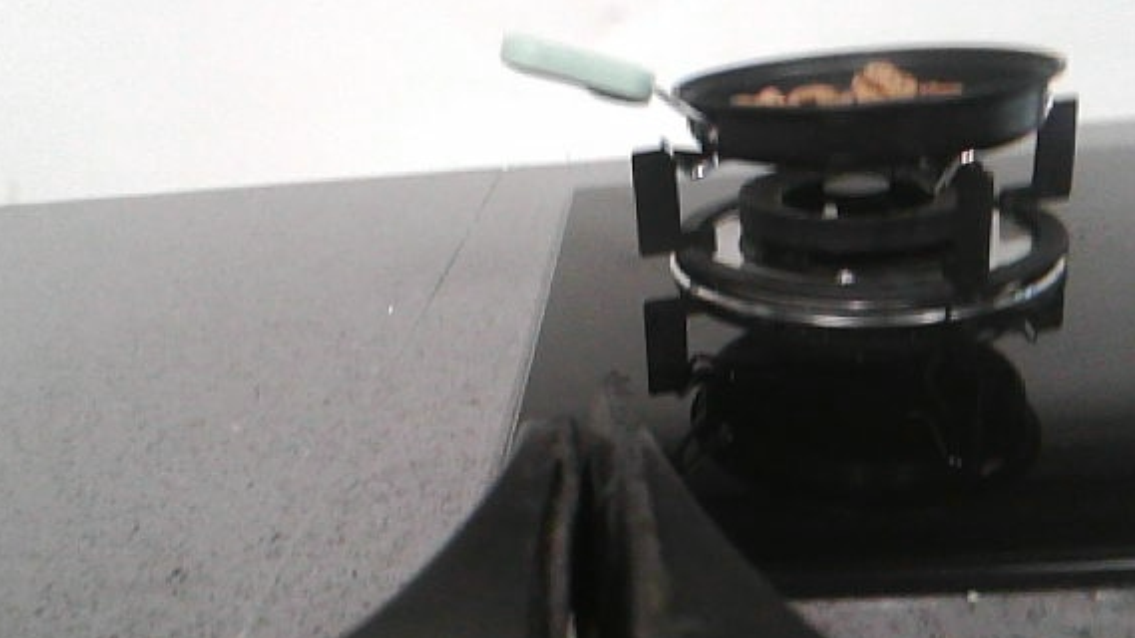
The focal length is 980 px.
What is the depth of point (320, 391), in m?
0.39
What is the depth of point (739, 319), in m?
0.41
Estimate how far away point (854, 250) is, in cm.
41.0
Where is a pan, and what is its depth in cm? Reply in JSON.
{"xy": [964, 124], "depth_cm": 35.1}
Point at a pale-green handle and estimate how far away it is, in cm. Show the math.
Location: (539, 56)
Opposite edges: (503, 46), (653, 89)
Apparent size = √((653 − 503)² + (89 − 46)²) = 156 px
Actual size ≈ 6.2 cm
Depth = focal length × actual size / apparent size = 980 × 6.2 / 156 = 38.9 cm
